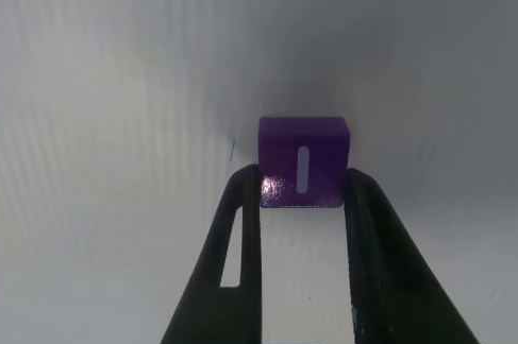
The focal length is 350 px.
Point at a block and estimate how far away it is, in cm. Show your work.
Location: (303, 143)
Edge pixels: (259, 162), (347, 162)
Apparent span = 347 - 259 = 88 px
True span ≈ 2.9 cm
Distance = focal length * true span / apparent span = 350 * 2.9 / 88 = 11.5 cm
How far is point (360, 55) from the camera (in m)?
0.111
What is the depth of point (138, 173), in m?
0.134
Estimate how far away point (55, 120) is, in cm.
12.3
